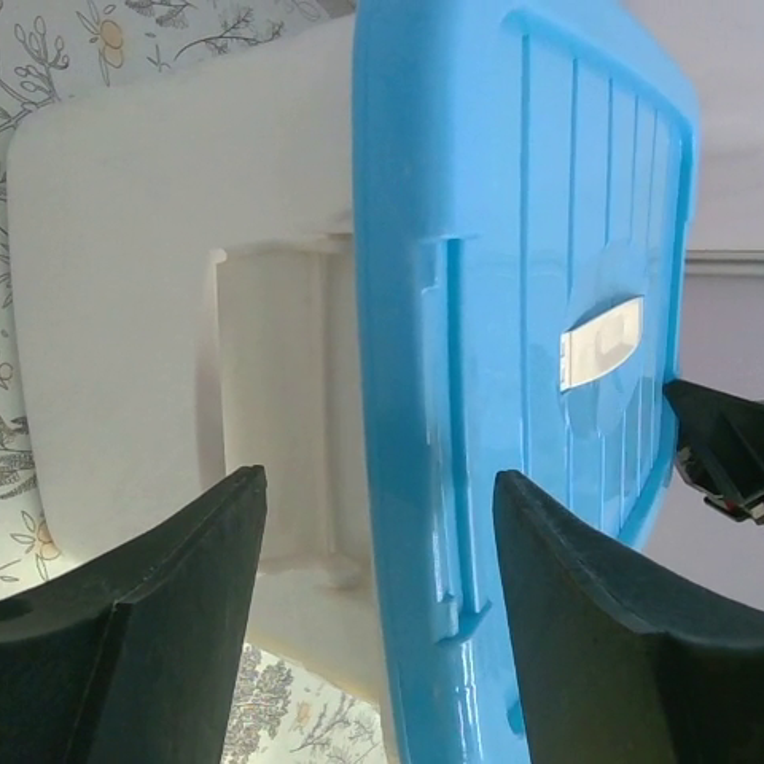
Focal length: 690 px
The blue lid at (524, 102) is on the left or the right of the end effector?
Going by the photo, right.
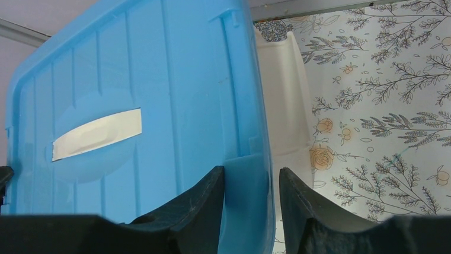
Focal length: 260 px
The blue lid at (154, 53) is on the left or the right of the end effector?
Going by the photo, left.
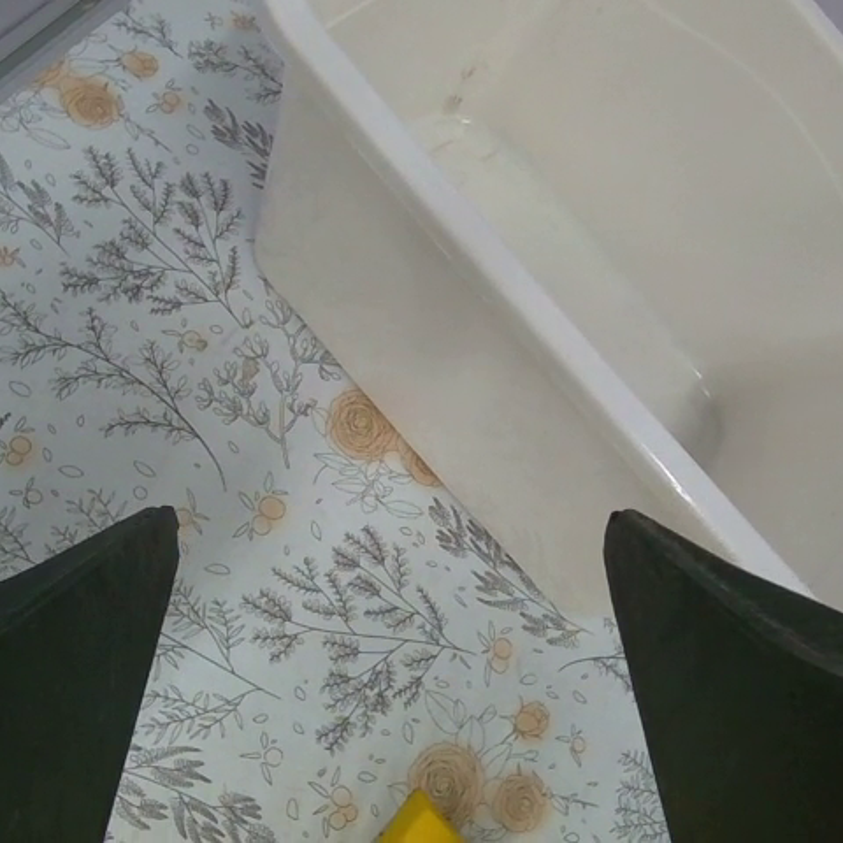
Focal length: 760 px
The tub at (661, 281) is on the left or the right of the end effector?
Going by the photo, right.
